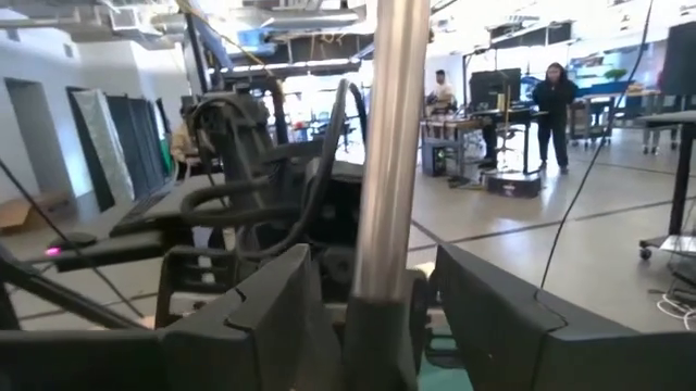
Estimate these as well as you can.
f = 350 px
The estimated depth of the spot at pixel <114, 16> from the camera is 492 cm.
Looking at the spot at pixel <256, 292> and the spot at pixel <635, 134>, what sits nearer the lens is the spot at pixel <256, 292>.
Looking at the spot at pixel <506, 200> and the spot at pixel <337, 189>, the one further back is the spot at pixel <506, 200>.
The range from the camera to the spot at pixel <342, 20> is 543 cm.
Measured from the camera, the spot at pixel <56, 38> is 517 cm away.
